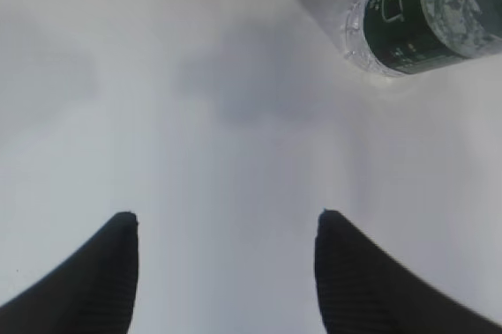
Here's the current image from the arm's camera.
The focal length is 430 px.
### Would you say the bottle is left or right of the gripper?
My answer: right.

### I'd like to know the vertical offset, gripper frame, from my fingers' line to the bottle. In mm, please.
Move 50 mm up.

### Forward gap along the gripper's pointing direction between gripper tips and the bottle? In mm, please.
Around 95 mm to go.

